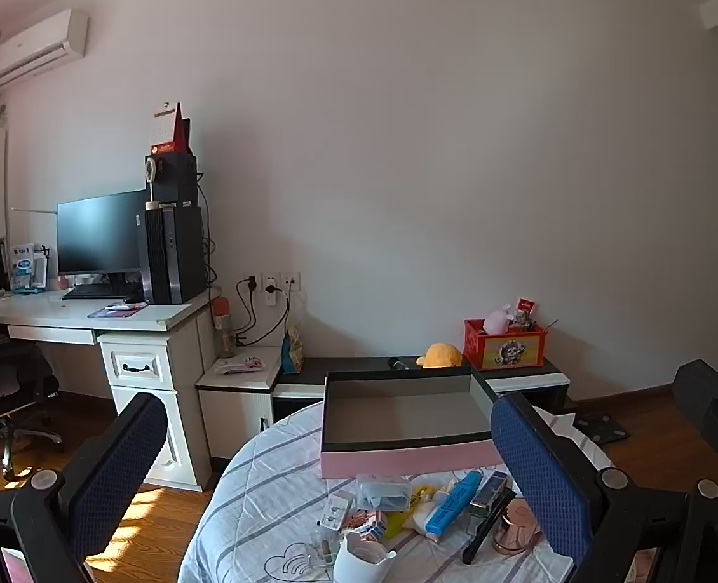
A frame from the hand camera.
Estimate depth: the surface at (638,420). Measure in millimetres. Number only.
1661
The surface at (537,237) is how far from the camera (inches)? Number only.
65.7
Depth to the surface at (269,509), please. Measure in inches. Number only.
16.5
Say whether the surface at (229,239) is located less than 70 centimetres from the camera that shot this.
No.
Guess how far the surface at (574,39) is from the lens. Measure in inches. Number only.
58.4
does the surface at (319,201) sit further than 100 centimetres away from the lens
Yes.
